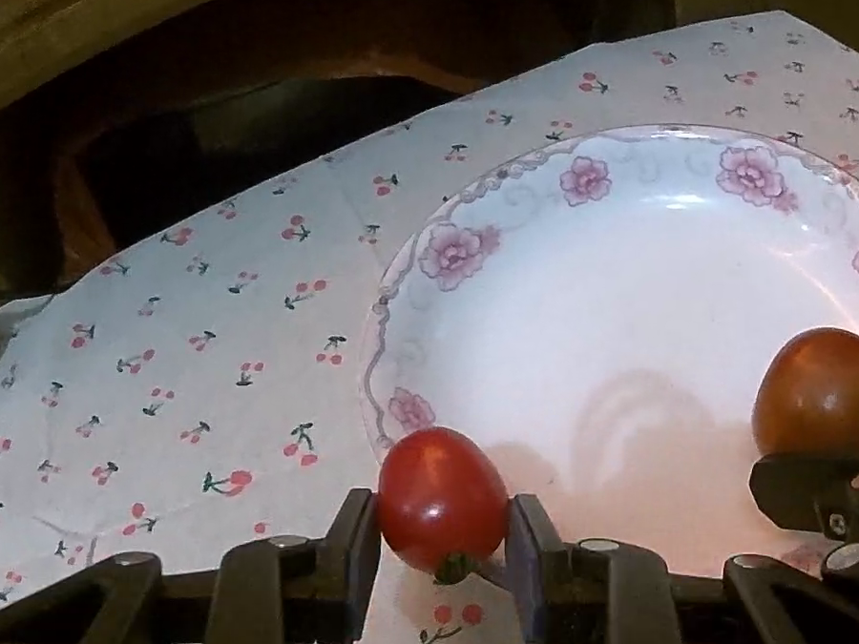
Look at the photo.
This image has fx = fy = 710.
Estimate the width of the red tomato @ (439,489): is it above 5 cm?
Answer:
No
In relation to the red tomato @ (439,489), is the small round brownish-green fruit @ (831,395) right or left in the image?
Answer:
right
